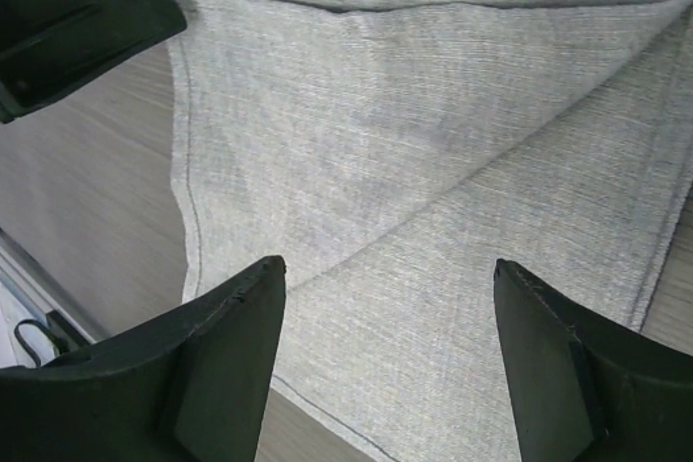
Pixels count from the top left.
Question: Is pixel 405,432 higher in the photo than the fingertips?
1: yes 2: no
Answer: 2

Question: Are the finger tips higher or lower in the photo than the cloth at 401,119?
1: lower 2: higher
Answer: 1

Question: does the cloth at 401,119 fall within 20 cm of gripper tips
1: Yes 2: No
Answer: 1

